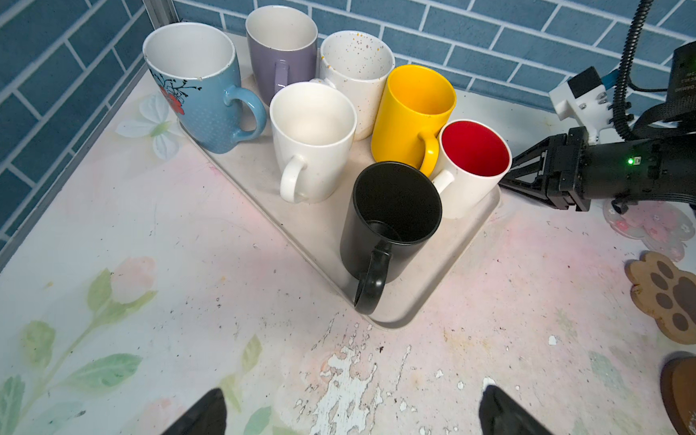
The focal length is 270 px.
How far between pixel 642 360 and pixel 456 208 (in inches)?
10.76

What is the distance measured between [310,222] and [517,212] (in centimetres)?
29.2

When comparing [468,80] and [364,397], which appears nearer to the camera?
[364,397]

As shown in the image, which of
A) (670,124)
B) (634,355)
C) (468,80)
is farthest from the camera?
(468,80)

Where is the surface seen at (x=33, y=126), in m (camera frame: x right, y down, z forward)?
(-0.375, -0.102, 0.337)

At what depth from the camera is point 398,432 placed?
9.21 inches

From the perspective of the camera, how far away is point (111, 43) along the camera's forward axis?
1.404ft

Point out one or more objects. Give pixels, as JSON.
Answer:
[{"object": "black cup", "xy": [394, 217]}]

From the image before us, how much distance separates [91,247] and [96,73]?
27.4 cm

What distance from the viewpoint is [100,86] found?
417 mm

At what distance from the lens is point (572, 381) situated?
0.277 m

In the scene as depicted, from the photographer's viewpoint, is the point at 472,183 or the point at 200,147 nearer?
the point at 472,183

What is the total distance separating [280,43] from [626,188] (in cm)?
43.3

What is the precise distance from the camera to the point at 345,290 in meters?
0.290

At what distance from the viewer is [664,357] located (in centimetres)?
30.5

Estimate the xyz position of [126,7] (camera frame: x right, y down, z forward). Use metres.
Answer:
(-0.340, -0.302, 0.445)

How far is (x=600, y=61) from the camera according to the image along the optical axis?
469 mm

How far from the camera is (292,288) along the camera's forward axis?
28.5 centimetres
